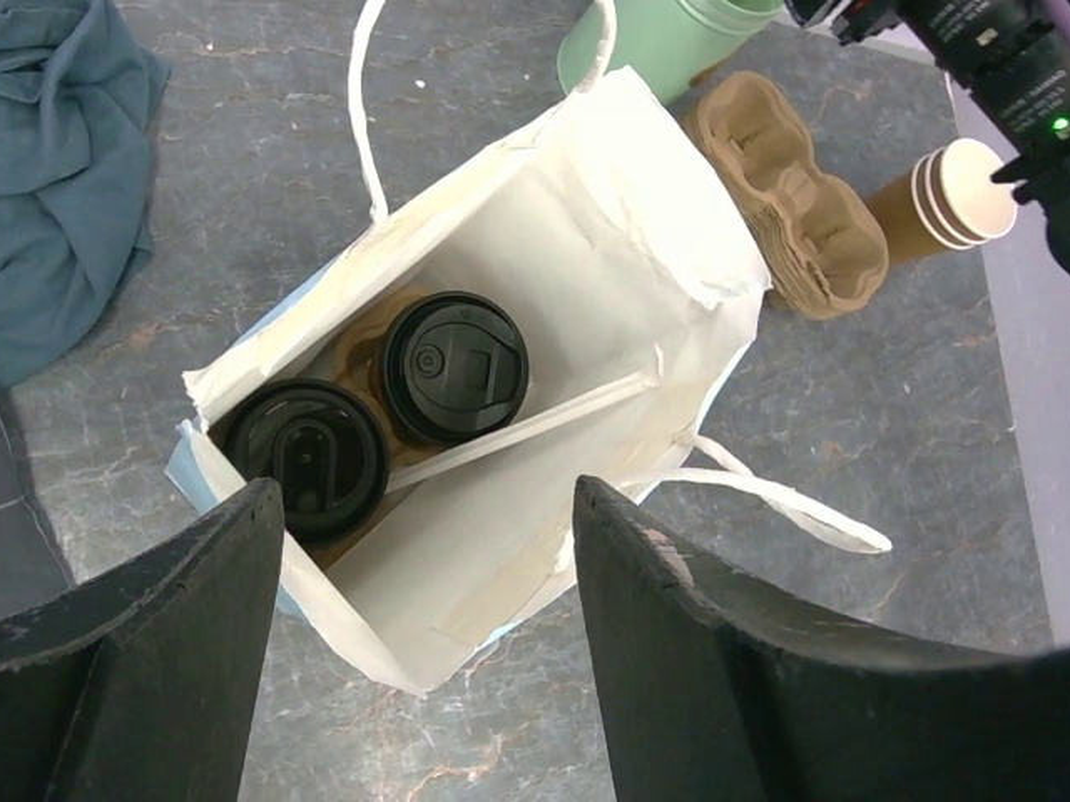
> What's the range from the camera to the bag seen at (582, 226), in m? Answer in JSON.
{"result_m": 0.353}
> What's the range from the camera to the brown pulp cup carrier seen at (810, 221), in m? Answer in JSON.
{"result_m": 0.619}
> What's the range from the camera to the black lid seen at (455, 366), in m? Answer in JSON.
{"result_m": 0.400}
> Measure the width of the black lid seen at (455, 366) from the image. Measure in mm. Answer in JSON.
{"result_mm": 83}
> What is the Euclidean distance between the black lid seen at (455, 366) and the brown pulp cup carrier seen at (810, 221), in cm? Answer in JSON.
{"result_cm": 40.4}
